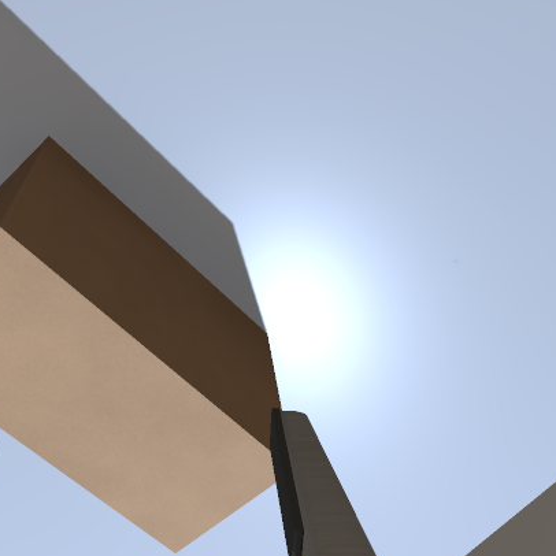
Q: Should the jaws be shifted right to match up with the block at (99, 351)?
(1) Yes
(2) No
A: 2
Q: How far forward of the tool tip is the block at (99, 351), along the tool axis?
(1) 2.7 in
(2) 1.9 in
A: 1
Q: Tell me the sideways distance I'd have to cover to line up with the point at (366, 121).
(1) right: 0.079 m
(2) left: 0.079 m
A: 1
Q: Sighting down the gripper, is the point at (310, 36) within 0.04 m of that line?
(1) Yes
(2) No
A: 2
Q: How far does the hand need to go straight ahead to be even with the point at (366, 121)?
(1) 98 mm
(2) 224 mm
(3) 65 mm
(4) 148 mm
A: 4
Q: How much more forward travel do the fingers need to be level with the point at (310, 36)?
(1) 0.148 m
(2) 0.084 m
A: 1
